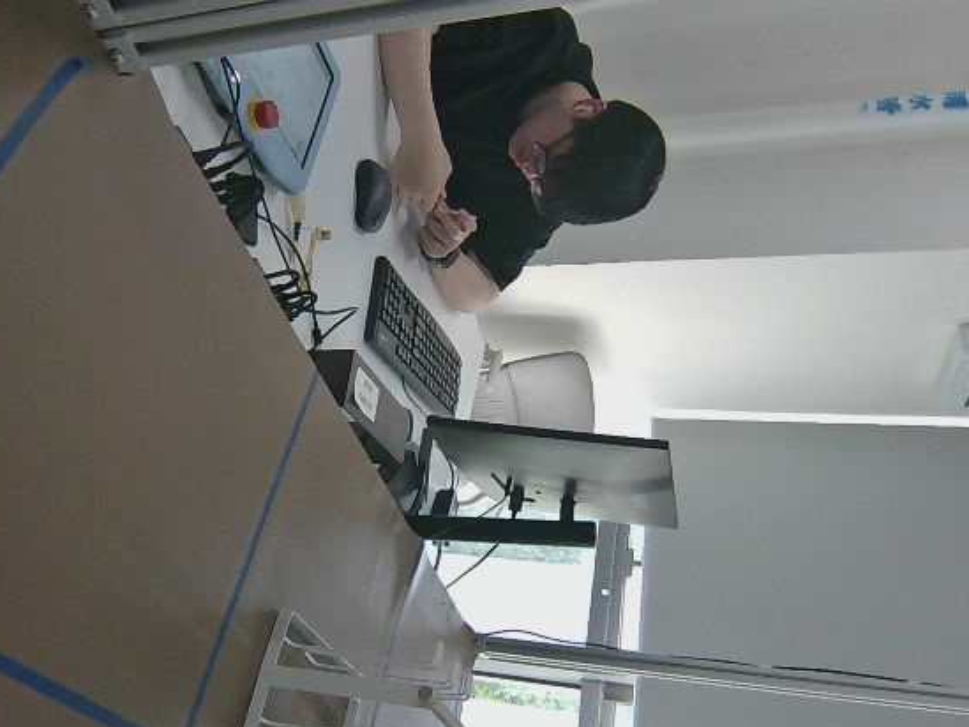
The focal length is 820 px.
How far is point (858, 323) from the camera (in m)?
2.341
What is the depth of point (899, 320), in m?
2.294
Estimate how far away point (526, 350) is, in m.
2.764
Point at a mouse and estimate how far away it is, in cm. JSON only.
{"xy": [371, 177], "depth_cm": 119.5}
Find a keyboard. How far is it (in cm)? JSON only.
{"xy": [401, 330], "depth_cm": 134.2}
